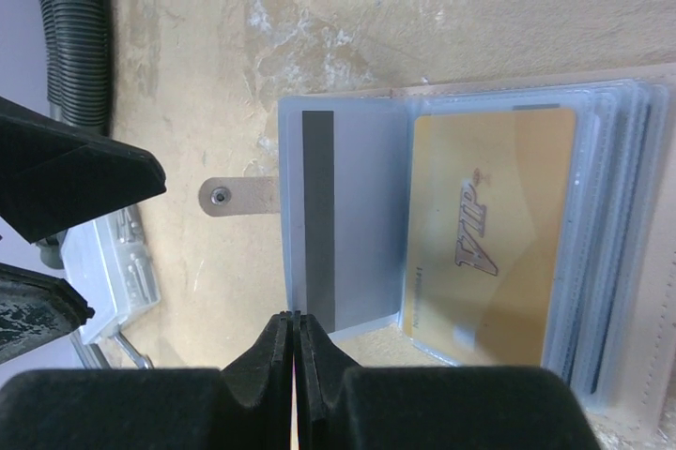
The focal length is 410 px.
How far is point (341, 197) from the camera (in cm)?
14.8
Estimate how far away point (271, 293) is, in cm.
25.9
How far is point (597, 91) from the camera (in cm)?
11.0
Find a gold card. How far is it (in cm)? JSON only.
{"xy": [490, 157], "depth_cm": 12.4}
